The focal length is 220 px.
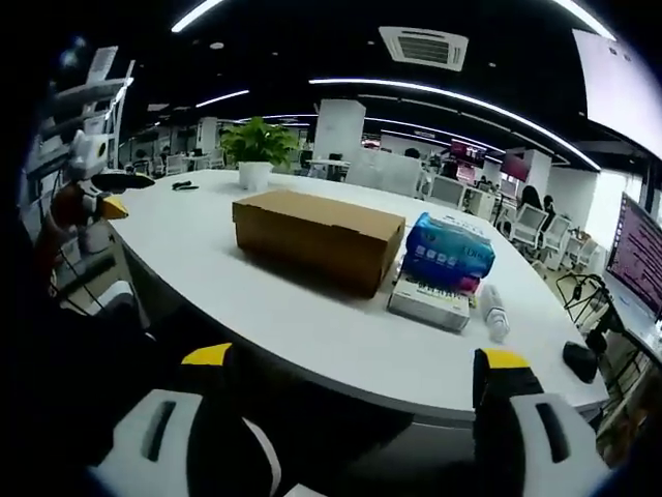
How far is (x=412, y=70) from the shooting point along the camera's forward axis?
2.605 meters

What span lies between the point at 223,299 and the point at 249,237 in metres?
0.149

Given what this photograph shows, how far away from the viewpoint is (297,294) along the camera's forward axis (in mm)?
307

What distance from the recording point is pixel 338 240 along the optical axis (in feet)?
1.007

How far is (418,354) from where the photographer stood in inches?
9.14

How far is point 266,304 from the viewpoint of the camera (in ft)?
0.904

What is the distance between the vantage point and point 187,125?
4319 millimetres

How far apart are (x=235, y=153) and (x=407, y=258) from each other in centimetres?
86.9

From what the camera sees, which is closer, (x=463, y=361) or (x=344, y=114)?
(x=463, y=361)

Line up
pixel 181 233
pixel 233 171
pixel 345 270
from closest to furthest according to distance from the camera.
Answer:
pixel 345 270, pixel 181 233, pixel 233 171

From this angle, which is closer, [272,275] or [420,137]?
[272,275]

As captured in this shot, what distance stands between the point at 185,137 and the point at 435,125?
708.8 centimetres

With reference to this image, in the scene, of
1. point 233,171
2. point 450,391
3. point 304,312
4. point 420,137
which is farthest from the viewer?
point 420,137

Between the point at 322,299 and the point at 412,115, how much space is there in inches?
235.03

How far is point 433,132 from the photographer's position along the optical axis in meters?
4.685

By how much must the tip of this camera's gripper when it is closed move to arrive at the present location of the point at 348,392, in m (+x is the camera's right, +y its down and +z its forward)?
(-0.010, 0.086, 0.061)

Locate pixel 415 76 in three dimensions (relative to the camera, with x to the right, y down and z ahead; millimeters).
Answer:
(1208, -3114, 2749)

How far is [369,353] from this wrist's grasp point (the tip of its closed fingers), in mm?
118

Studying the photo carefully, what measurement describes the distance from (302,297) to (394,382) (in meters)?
0.171

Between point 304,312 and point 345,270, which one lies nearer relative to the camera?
point 304,312

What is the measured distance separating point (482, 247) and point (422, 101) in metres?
5.542

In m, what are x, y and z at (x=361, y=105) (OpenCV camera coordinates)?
(0.398, -3.940, 4.830)

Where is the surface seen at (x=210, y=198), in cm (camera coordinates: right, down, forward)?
(-52.1, -21.0, 69.9)

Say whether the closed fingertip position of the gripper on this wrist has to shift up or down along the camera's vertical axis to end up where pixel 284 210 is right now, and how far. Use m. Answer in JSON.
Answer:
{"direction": "up", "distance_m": 0.125}

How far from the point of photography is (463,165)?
9.712 ft

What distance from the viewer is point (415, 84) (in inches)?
118.39

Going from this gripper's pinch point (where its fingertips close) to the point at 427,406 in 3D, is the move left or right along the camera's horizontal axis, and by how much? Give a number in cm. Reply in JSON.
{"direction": "right", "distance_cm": 7.0}
